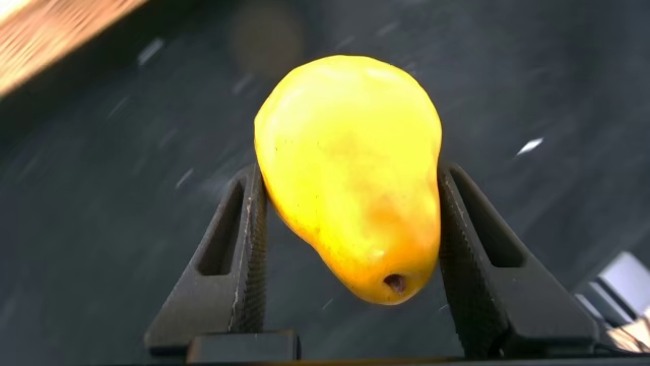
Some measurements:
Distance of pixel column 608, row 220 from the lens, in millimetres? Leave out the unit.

362

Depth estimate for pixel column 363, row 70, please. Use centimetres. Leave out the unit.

9.9

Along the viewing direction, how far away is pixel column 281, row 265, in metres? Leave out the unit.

0.248

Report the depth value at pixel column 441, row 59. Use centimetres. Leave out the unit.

26.2

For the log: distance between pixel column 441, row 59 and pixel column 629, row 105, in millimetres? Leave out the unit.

240

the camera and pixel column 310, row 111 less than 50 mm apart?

No.

